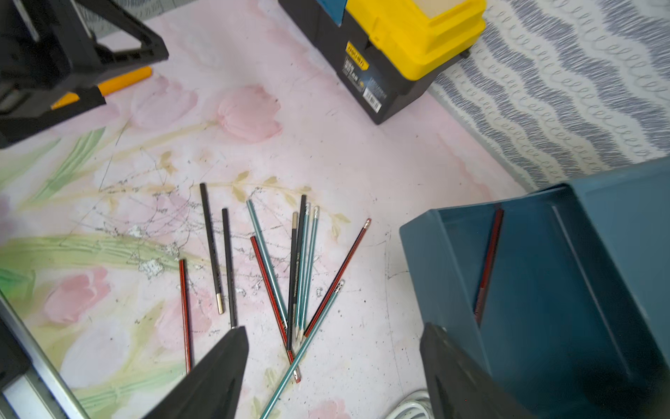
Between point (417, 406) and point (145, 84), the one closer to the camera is point (417, 406).
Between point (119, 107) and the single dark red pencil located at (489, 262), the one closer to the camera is the single dark red pencil located at (489, 262).
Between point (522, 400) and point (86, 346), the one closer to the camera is point (522, 400).
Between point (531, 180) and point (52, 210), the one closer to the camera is point (52, 210).
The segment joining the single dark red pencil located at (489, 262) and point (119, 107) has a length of 543 mm.
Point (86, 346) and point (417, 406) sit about 414 mm from each other.
